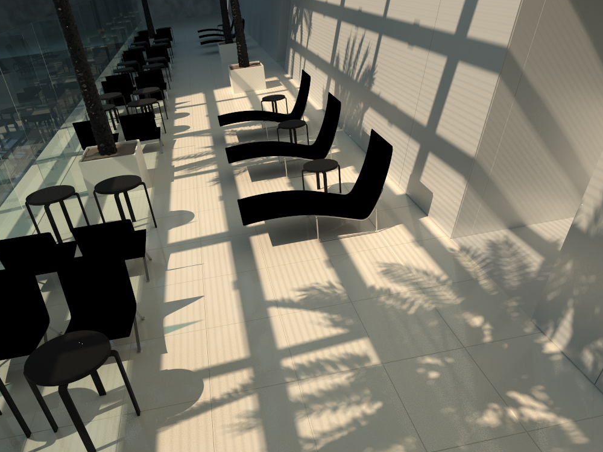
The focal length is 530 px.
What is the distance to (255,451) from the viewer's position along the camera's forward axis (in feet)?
13.1

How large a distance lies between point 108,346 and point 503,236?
508 cm

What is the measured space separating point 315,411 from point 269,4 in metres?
21.5

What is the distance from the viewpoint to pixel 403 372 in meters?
4.70

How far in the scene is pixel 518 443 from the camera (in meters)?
3.83

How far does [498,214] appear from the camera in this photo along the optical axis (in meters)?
7.00

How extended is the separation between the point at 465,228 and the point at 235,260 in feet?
10.0

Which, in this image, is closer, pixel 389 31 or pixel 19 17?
pixel 389 31

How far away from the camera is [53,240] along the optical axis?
635 cm

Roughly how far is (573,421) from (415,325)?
5.78ft

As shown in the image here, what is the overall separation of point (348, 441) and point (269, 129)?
9654 millimetres

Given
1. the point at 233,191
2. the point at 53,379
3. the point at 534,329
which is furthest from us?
the point at 233,191

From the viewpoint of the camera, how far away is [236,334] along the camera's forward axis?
5.52 meters

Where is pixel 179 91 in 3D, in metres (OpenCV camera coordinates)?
(-3.94, -4.26, 18.08)

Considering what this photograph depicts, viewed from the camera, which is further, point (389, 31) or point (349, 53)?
point (349, 53)

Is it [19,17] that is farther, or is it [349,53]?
[19,17]

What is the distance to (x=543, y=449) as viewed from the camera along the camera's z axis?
3.76 meters

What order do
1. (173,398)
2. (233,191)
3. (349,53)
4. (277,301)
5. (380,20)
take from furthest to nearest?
(349,53) > (380,20) > (233,191) > (277,301) > (173,398)

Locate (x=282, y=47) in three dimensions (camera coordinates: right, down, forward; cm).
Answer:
(-71, -650, 2111)

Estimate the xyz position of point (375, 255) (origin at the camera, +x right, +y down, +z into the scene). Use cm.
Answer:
(96, 38, 681)

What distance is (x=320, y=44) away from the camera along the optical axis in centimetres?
1451

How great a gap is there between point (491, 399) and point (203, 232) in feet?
16.4

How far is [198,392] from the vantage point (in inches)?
186
